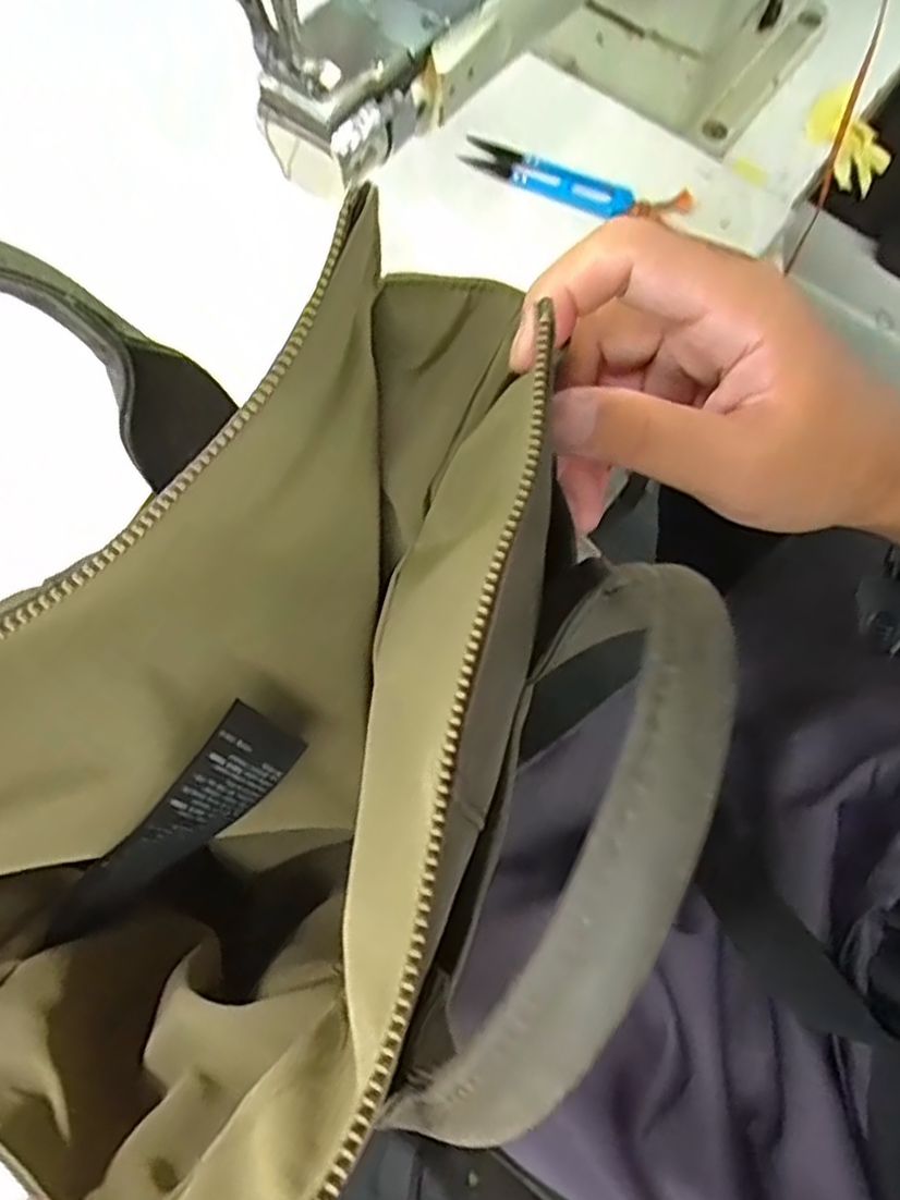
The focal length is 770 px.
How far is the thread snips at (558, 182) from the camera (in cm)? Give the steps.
Edge pixels: (461, 155), (626, 213)
True size ~ 9.7 cm
Size in the image = sqrt((626 - 461)**2 + (213 - 155)**2) = 175 px
Distance = focal length * true size / size in the image = 770 * 9.7 / 175 = 42.7 cm
